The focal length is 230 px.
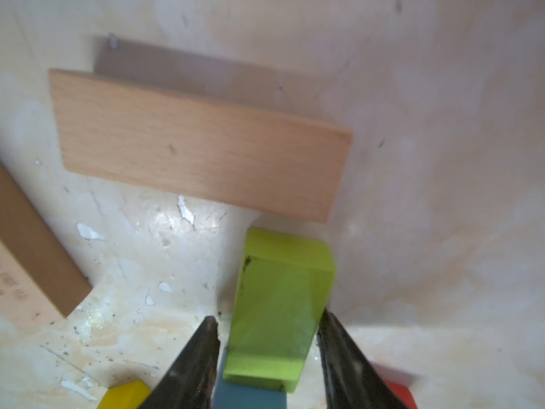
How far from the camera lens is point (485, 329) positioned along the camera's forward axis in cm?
9.7

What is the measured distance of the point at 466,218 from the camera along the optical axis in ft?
0.259

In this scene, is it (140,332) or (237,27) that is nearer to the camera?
(237,27)

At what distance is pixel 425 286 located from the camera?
0.090 metres

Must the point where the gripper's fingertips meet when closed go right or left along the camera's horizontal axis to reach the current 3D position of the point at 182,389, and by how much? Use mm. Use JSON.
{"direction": "left", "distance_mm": 23}

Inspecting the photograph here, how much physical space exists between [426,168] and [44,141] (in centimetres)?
12.6

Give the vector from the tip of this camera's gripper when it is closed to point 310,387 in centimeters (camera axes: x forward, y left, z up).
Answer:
(2.2, -2.0, -3.8)

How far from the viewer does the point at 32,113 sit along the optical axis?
72mm

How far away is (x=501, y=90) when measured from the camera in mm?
64

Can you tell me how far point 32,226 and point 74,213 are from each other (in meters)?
0.015

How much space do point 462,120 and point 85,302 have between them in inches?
6.25

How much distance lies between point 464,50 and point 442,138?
22mm

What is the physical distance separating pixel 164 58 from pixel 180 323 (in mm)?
99

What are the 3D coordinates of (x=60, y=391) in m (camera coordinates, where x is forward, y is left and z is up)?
(0.133, 0.122, -0.101)

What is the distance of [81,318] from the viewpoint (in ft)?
0.353

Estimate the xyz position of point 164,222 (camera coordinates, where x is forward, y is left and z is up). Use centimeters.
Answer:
(8.5, 4.1, -0.6)

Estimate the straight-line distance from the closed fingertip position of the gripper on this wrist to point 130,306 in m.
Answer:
0.064

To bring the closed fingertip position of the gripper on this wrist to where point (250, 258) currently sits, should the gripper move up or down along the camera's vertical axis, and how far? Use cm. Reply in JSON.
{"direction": "up", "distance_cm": 3.3}

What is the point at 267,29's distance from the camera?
0.199 feet

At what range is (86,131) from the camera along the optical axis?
0.060m

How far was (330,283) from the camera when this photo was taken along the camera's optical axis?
0.245 feet

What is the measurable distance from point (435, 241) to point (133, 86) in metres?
0.104

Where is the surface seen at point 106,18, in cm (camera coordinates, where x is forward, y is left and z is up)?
(6.1, 4.6, 4.8)

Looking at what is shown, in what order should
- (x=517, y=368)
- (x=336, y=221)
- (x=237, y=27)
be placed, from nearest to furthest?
(x=237, y=27) → (x=336, y=221) → (x=517, y=368)

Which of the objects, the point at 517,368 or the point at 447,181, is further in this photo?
the point at 517,368

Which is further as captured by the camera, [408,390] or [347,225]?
[408,390]

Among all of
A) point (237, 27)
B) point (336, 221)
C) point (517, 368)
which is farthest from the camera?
point (517, 368)
